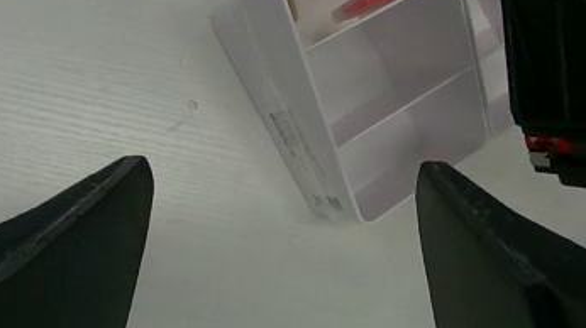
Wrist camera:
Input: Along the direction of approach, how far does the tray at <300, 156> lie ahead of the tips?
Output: about 5.1 inches
